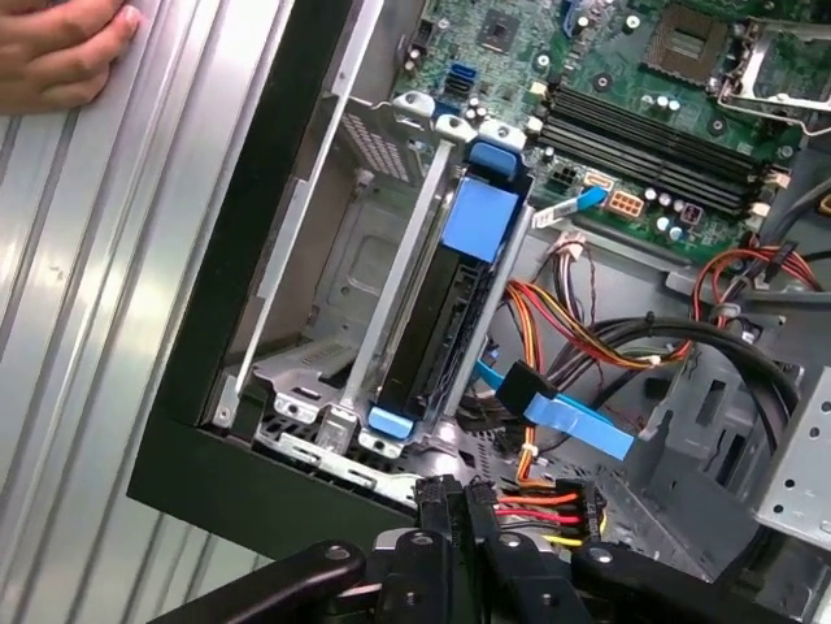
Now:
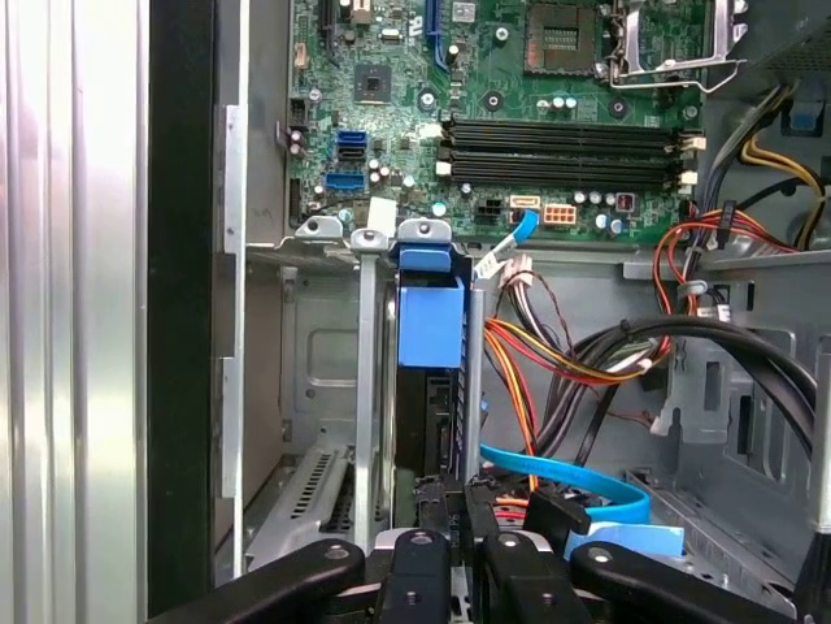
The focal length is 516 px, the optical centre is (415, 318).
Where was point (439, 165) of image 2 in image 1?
[532, 120]
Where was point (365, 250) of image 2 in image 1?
[445, 135]
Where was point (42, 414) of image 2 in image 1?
[114, 226]
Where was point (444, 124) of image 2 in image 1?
[550, 85]
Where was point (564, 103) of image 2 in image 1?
[667, 104]
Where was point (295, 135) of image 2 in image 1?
[414, 53]
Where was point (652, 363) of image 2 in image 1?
[662, 362]
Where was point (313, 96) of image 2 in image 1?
[441, 25]
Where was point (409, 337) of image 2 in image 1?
[457, 220]
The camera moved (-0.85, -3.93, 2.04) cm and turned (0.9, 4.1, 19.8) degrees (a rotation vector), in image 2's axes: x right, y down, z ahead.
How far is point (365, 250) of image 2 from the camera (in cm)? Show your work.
Match in image 1: (445, 135)
Lens distortion: small
Corrected for the turn = (445, 135) rotated by (-0.9, -4.1, -19.8) degrees = (347, 150)
Parallax in y = 150 - 250 = -100 px
Pixels from centre = 150 - 318 = -168 px
Depth = (focal length * move down - pixels from centre * move ahead) / parallax = (516 * (-3.93) - (-168) * 2.04) / (-100) = (-2027.88 - (-342.72)) / (-100) = -1685.16 / (-100) = 16.9 cm
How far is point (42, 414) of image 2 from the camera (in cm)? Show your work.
Match in image 1: (114, 226)
Lens distortion: small
Corrected for the turn = (114, 226) rotated by (-0.9, -4.1, -19.8) degrees = (50, 349)
Parallax in y = 349 - 414 = -65 px
Pixels from centre = 349 - 318 = 31 px
Depth = (focal length * move down - pixels from centre * move ahead) / parallax = (516 * (-3.93) - 31 * 2.04) / (-65) = (-2027.88 - 63.24) / (-65) = -2091.12 / (-65) = 32.2 cm
